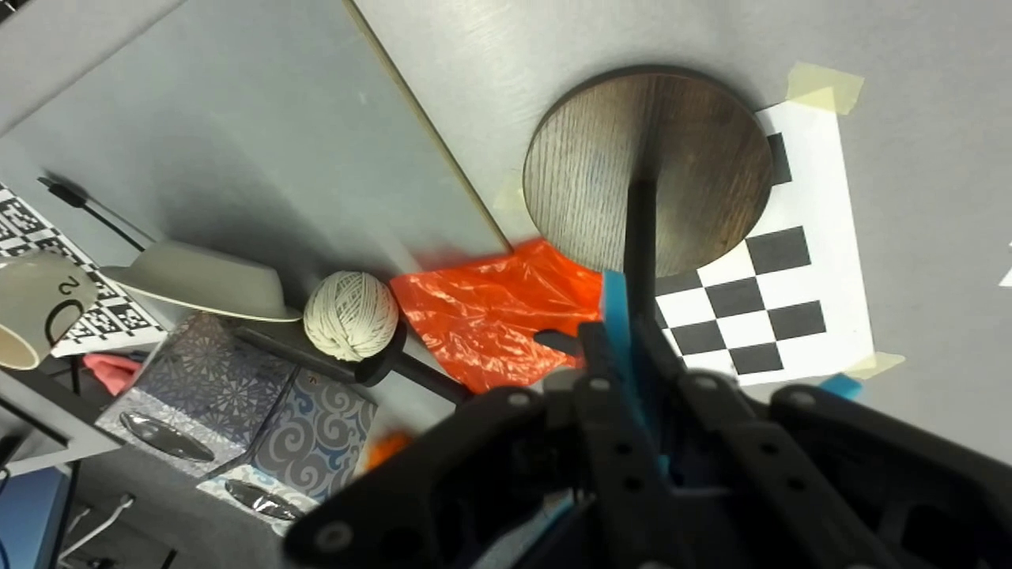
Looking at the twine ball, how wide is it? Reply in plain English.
My estimate is 7.7 centimeters.
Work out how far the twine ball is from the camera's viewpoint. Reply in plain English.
That's 48.6 centimeters.
